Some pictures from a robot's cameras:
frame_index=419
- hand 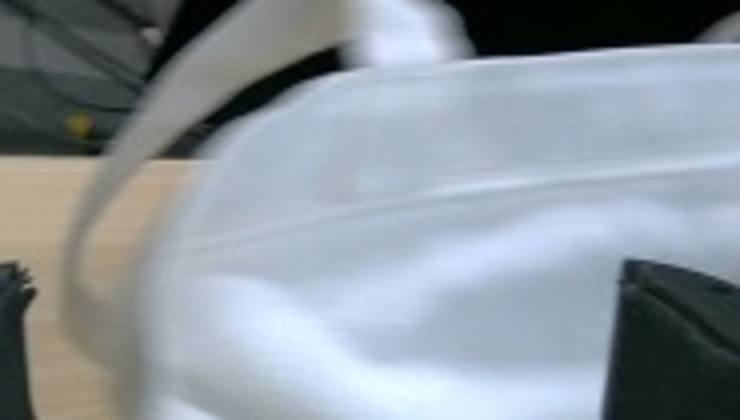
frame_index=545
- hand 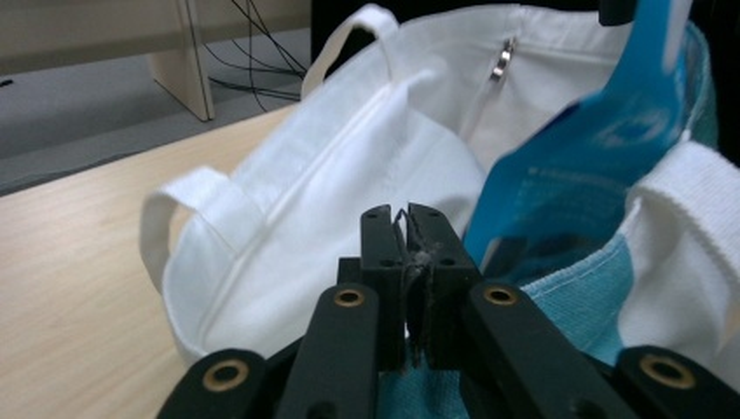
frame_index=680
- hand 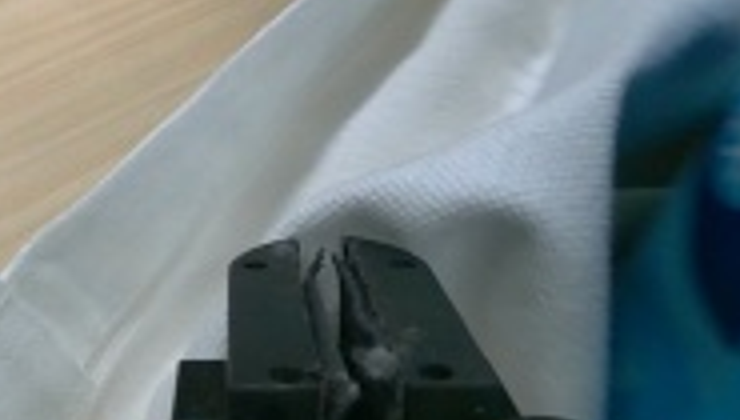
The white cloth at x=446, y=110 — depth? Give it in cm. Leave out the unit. 20.2
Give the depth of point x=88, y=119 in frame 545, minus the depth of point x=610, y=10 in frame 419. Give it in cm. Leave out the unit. 35.3
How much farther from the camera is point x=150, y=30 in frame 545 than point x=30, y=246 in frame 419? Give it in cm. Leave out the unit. 93.3
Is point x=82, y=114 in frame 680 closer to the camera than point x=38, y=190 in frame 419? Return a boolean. True
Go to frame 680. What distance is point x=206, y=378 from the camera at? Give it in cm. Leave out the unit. 8.8
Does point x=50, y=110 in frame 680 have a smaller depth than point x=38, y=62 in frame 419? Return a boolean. True
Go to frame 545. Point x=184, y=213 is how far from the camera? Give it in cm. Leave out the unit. 33.9
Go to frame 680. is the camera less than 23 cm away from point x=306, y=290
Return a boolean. True
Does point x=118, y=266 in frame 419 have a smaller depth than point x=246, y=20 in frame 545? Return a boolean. True
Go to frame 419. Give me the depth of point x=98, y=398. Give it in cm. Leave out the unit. 37.3
